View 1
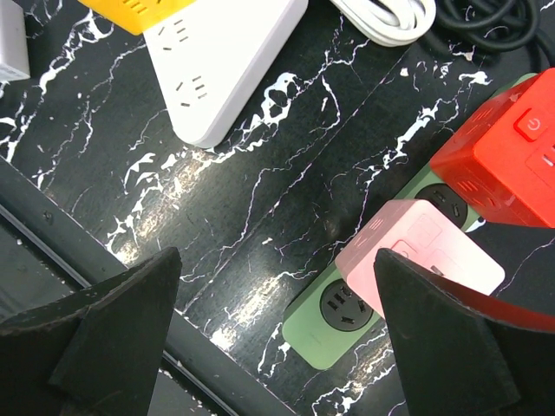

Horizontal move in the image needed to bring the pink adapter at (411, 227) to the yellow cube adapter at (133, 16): left.
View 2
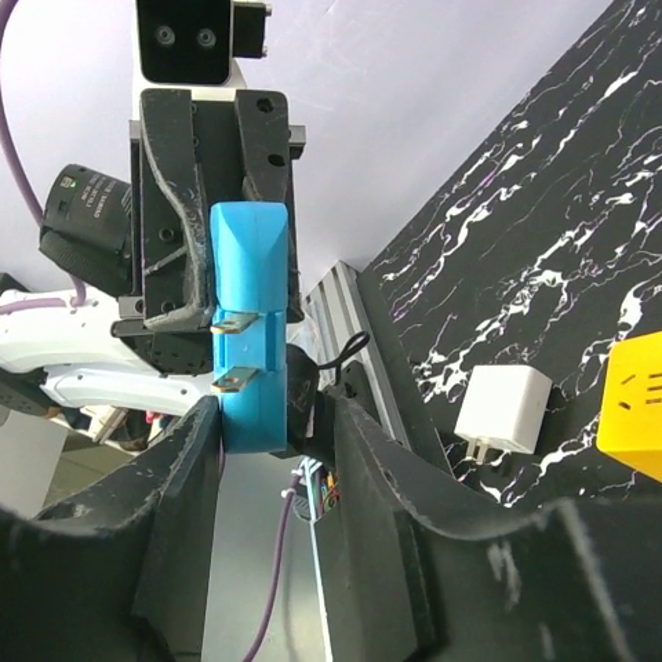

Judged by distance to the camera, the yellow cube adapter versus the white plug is closer.
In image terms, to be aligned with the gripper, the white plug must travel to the left.
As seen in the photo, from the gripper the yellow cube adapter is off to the right.
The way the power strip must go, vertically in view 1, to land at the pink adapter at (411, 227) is down.
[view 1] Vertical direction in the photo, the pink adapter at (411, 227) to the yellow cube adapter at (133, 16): up.
